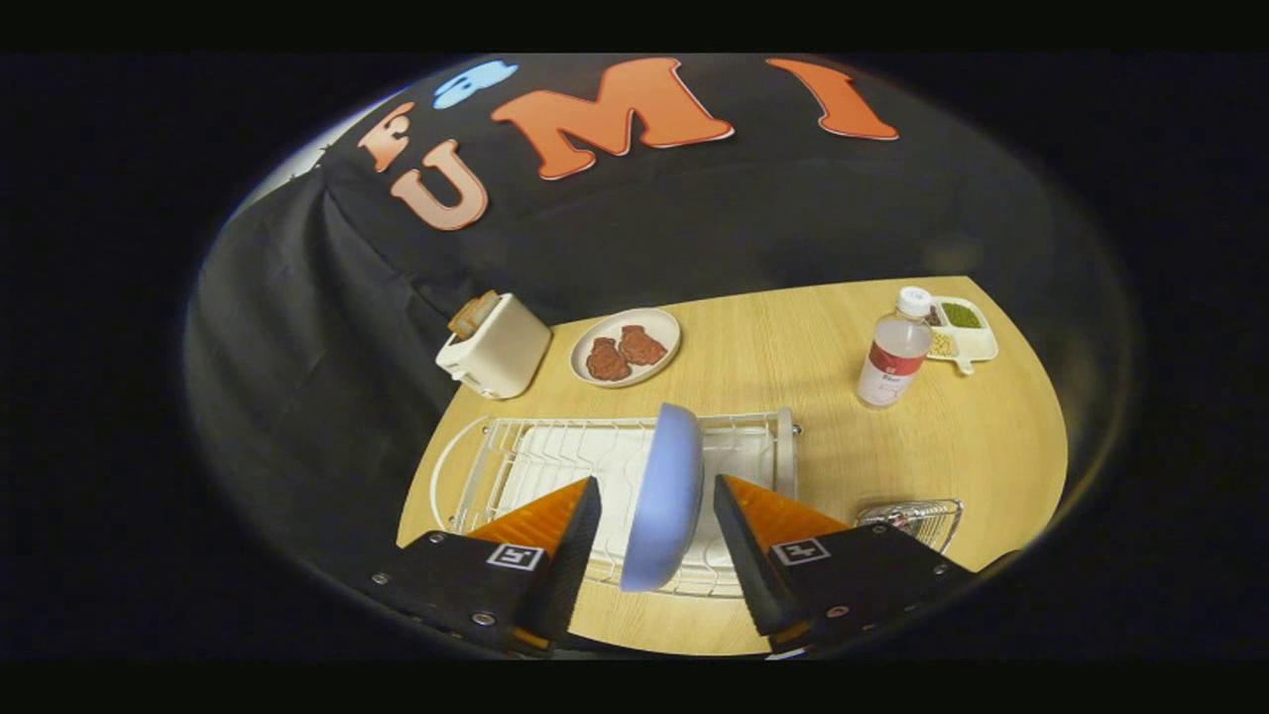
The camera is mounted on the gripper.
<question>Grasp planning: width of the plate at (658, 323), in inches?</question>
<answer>approx. 7.5 inches</answer>
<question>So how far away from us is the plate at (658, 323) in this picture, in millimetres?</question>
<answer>approx. 527 millimetres</answer>
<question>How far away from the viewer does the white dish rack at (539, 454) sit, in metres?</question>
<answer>approx. 0.449 metres</answer>
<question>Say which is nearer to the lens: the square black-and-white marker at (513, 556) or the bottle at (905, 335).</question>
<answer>the square black-and-white marker</answer>
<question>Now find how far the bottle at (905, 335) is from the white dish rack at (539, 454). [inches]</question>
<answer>approx. 19.0 inches</answer>
